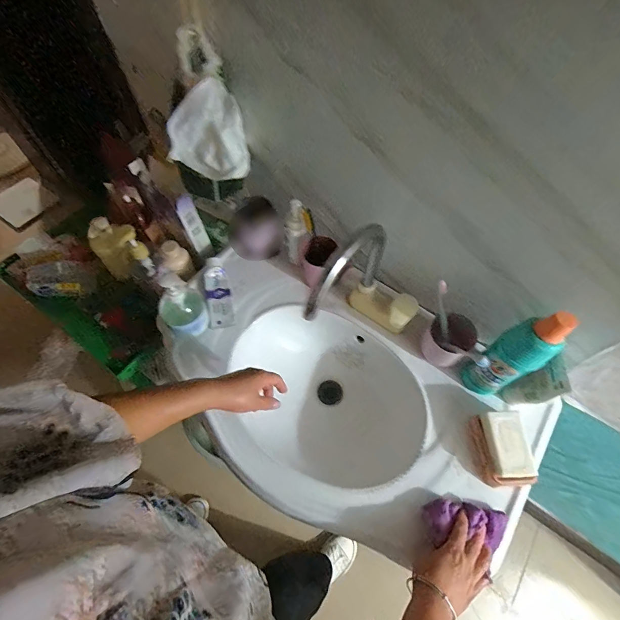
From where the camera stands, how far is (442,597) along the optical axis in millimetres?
446

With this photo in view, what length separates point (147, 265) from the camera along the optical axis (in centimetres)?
71.5

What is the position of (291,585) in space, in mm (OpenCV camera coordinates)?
(-55, 824, 1020)

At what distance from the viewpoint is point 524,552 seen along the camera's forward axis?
112.9 cm

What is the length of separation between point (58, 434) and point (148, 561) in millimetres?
180

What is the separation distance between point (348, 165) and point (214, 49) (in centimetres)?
29.1

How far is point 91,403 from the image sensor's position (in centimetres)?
36.1

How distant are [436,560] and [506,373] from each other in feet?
0.998

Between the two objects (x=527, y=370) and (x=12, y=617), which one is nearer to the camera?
(x=12, y=617)

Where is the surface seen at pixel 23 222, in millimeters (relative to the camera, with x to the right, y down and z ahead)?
(-1585, -483, 1887)

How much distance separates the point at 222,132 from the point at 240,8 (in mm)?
187

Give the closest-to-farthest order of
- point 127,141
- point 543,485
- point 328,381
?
point 328,381
point 543,485
point 127,141

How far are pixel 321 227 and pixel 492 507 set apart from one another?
0.598 m

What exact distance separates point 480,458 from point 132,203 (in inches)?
34.09

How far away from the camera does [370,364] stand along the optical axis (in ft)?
2.636

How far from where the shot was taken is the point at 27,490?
24.3 centimetres

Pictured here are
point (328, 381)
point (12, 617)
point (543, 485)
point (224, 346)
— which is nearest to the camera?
point (12, 617)

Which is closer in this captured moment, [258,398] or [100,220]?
[258,398]

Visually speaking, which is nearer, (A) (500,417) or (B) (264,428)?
(A) (500,417)

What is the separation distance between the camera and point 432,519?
1.778 feet

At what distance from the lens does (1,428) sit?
0.322 metres

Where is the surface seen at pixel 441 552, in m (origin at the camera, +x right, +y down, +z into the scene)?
(0.191, 0.352, 0.495)

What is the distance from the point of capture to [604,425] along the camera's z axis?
672 mm
